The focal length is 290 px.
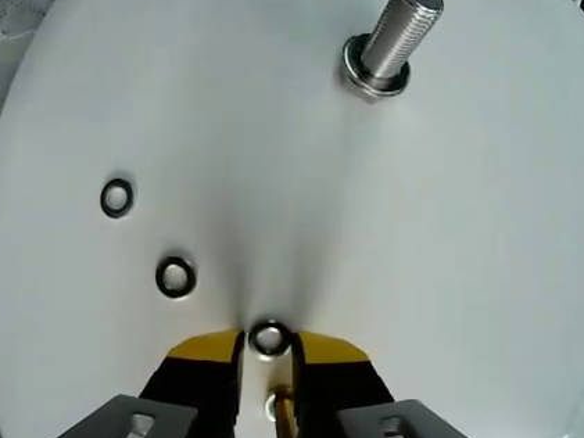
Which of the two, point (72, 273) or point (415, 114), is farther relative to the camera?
point (415, 114)

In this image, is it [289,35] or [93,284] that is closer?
[93,284]

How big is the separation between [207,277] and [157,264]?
0.023 meters

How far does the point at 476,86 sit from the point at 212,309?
200 mm

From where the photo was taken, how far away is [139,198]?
0.121 meters

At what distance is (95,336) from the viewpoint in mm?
112

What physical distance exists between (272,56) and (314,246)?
0.096 m

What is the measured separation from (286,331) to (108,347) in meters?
0.086

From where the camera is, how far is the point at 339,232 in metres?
0.130

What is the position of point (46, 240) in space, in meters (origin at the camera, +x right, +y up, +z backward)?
(-0.125, -0.013, -0.113)

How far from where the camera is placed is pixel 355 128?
0.135 m

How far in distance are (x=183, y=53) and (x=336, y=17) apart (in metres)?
0.090

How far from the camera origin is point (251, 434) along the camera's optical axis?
0.117m

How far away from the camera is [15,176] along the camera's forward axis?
4.42 inches

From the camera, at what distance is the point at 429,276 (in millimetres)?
133

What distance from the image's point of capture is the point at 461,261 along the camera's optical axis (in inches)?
5.37

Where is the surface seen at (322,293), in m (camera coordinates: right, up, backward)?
(0.014, -0.033, -0.126)

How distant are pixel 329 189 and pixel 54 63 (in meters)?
0.184

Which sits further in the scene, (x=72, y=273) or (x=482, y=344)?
(x=482, y=344)

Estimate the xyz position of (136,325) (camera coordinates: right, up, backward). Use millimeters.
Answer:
(-70, -50, -116)

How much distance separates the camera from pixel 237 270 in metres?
0.123
